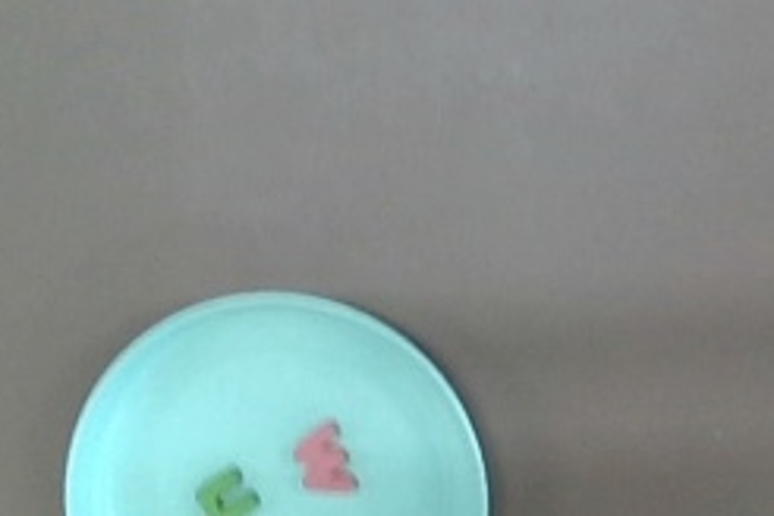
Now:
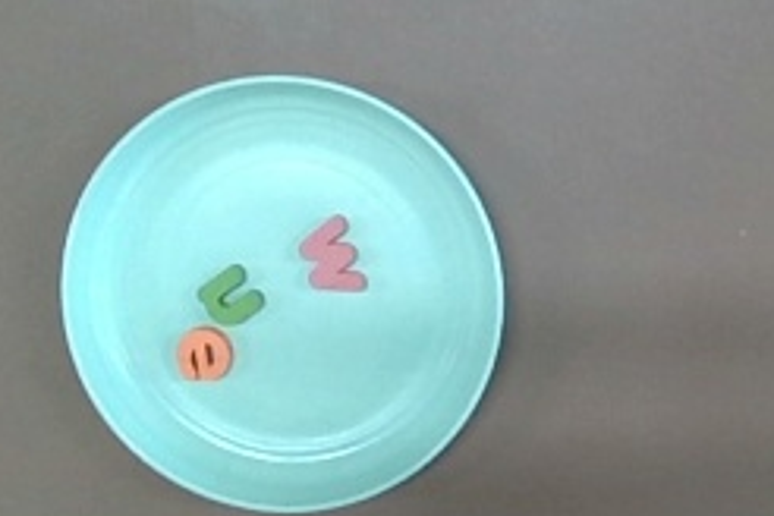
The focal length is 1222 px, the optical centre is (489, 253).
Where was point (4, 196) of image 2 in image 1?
[12, 401]
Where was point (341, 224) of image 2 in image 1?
[332, 428]
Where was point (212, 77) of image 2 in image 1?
[210, 289]
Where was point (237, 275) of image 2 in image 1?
[234, 476]
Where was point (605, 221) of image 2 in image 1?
[586, 424]
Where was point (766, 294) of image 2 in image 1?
[742, 492]
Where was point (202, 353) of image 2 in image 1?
out of view
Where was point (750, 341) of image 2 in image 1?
out of view
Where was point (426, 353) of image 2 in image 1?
out of view
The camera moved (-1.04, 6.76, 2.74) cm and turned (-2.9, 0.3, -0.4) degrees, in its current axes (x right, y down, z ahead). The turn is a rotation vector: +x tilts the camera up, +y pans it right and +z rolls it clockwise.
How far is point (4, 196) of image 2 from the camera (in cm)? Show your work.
In image 1: (12, 401)
Lens distortion: small
With the camera's turn undone = (12, 401) rotated by (2.9, -0.3, 0.4) degrees = (6, 335)
Disparity in y = 335 − 196 = 139 px
Pixels from centre = 335 − 253 = 82 px
Depth = (focal length × move down − pixels from centre × move ahead) / disparity = (1222 × 6.76 − 82 × 2.74) / 139 = (8260.72 − 224.68) / 139 = 8036.04 / 139 = 57.8 cm
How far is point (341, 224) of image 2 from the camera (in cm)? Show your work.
In image 1: (332, 428)
Lens distortion: small
With the camera's turn undone = (332, 428) rotated by (2.9, -0.3, 0.4) degrees = (325, 364)
Disparity in y = 364 − 224 = 140 px
Pixels from centre = 364 − 253 = 111 px
Depth = (focal length × move down − pixels from centre × move ahead) / disparity = (1222 × 6.76 − 111 × 2.74) / 140 = (8260.72 − 304.14) / 140 = 7956.58 / 140 = 56.8 cm
